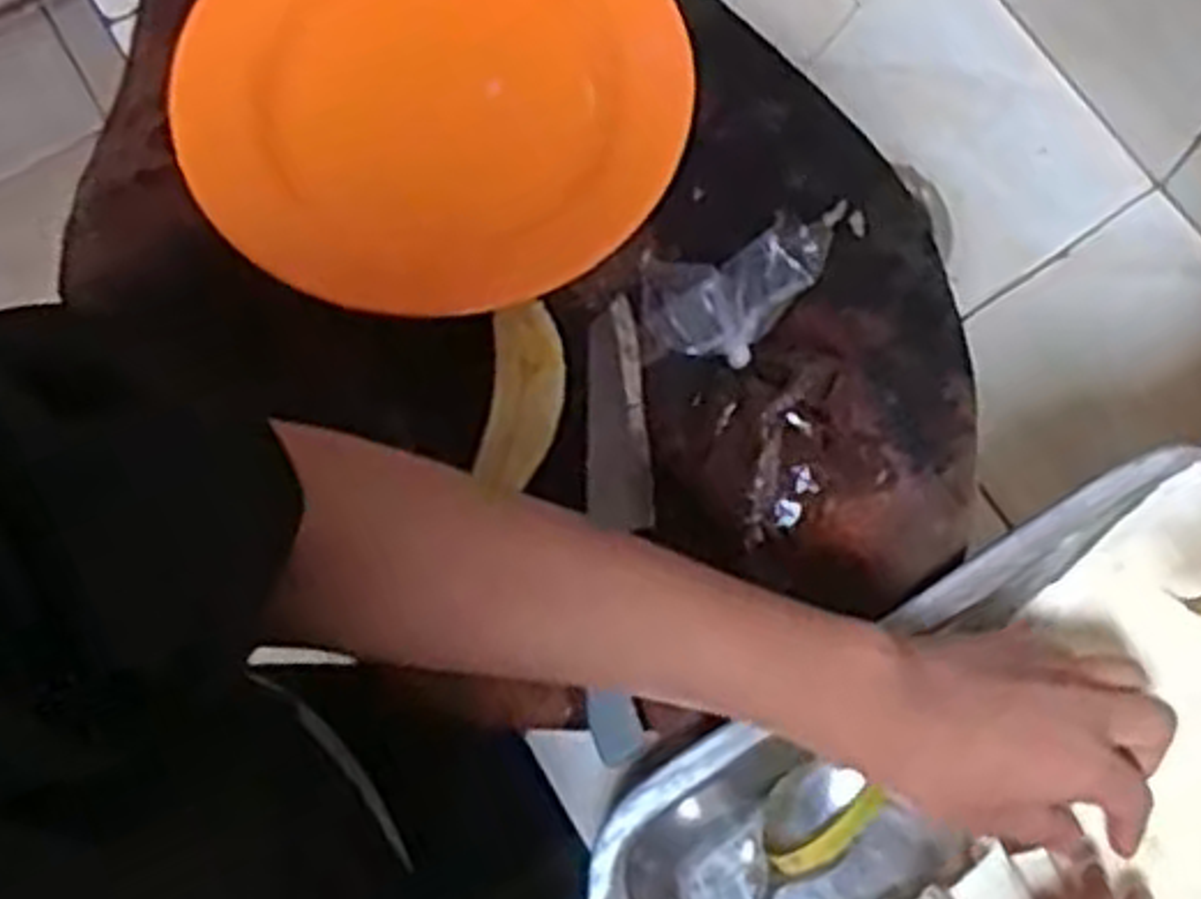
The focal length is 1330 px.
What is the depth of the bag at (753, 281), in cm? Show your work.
Opposite edges: (638, 307), (841, 222)
Actual size ~ 8.8 cm
Size in pixels = sqrt((841 - 638)**2 + (307 - 222)**2) = 220 px
Depth = focal length * actual size / size in pixels = 1330 * 8.8 / 220 = 53.2 cm
